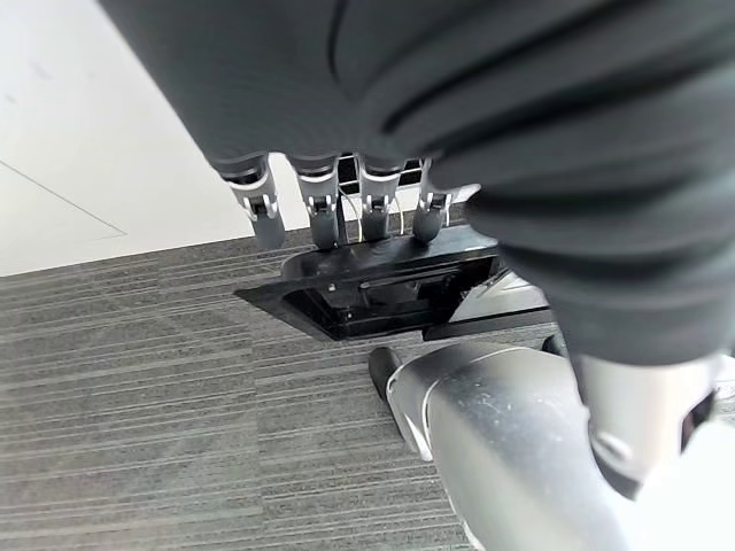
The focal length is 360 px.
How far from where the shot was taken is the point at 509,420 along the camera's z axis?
22.8 centimetres

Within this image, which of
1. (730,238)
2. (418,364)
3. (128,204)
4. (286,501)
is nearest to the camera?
(730,238)

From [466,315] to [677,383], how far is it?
20.9cm

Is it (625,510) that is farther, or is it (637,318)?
(625,510)

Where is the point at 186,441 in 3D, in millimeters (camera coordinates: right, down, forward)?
(-369, 287, 706)

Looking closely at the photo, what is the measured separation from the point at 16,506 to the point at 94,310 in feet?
1.378

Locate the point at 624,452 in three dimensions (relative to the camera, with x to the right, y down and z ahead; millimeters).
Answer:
(97, 60, 135)

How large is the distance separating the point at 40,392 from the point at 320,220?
3.032 feet

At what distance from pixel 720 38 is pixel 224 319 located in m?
0.797

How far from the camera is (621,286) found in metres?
0.079

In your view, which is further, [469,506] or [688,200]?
[469,506]

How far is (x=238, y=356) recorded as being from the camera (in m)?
0.732

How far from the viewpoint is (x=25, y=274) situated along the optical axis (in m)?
0.802

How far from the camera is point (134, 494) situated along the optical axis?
69.2 cm

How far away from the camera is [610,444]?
13.5cm

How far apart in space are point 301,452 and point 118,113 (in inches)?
24.00

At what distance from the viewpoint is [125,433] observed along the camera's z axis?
716 millimetres

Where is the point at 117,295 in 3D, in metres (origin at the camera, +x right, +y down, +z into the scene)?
(-0.555, -0.004, 0.775)

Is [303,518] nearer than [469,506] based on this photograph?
No

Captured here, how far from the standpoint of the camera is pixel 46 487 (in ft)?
2.312

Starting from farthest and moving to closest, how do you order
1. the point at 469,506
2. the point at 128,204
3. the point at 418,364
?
the point at 128,204 > the point at 418,364 > the point at 469,506

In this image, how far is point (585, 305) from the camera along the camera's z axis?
0.089 meters

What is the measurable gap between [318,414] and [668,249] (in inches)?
27.40
